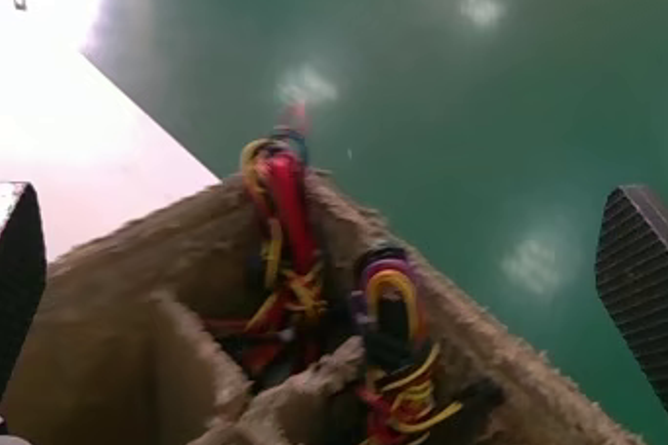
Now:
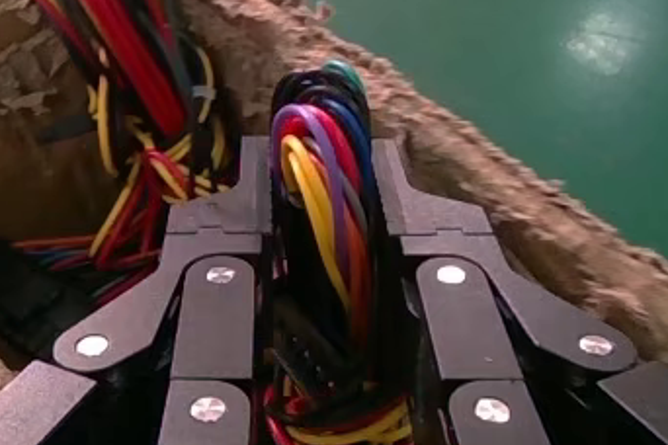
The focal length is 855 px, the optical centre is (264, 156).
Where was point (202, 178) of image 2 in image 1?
[313, 293]
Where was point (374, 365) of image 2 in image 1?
[407, 367]
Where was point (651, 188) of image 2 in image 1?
hidden
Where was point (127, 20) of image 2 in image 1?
[298, 213]
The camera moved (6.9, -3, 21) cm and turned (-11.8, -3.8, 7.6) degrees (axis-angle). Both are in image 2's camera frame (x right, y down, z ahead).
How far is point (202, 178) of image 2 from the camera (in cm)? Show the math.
Match in image 1: (313, 293)
Lens distortion: small
Corrected for the turn = (313, 293) rotated by (11.8, 3.8, -7.6) degrees = (375, 105)
Disparity in x = 375 - 202 = 173 px
Pixels from centre = 375 - 264 = 111 px
Depth = (focal length · move right - pixels from centre · move ahead) / disparity = (855 · 6.9 - 111 · 21) / 173 = (5899.5 - 2331) / 173 = 3568.5 / 173 = 20.6 cm
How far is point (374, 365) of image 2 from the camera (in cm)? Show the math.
Match in image 1: (407, 367)
Lens distortion: small
Corrected for the turn = (407, 367) rotated by (11.8, 3.8, -7.6) degrees = (476, 165)
Disparity in y = 165 - 365 = -200 px
Pixels from centre = 165 - 156 = 9 px
Depth = (focal length · move down - pixels from centre · move ahead) / disparity = (855 · (-3) - 9 · 21) / (-200) = (-2565 - 189) / (-200) = -2754 / (-200) = 13.8 cm
